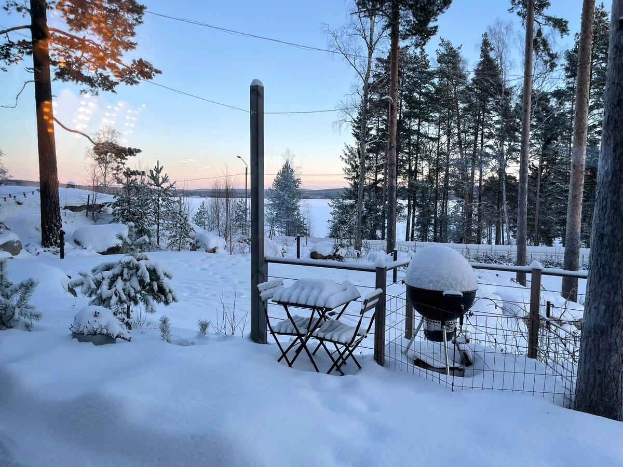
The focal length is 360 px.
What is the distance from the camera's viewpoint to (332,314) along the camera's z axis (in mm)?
2738

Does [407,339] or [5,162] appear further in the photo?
[5,162]

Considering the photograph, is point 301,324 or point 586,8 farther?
point 586,8

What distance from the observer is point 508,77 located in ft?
41.8

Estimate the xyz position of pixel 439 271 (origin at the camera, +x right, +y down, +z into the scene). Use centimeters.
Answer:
(93, 28, 259)

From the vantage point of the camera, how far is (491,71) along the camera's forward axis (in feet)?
44.5

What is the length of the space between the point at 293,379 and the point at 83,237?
880 cm

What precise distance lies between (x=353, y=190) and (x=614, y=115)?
52.2 feet

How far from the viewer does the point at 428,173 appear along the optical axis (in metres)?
18.3

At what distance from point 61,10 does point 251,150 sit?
6615 mm

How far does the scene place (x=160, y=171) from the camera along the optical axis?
11.5 meters

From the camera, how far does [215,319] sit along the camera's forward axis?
14.3 ft

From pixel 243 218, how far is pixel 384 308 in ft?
70.1

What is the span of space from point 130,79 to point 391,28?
6246 mm

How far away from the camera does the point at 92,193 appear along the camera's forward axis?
42.3 feet

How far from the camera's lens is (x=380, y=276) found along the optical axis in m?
2.63

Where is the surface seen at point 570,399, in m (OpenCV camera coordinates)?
(1.52, 0.98, 2.11)

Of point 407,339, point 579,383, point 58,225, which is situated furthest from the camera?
point 58,225

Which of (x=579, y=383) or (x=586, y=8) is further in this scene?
(x=586, y=8)

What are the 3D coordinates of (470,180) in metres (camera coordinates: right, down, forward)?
(7.37, -2.44, 16.62)

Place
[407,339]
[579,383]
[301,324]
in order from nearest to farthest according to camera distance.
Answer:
1. [579,383]
2. [301,324]
3. [407,339]

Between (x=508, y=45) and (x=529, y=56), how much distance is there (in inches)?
189

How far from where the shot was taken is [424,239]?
1884 cm
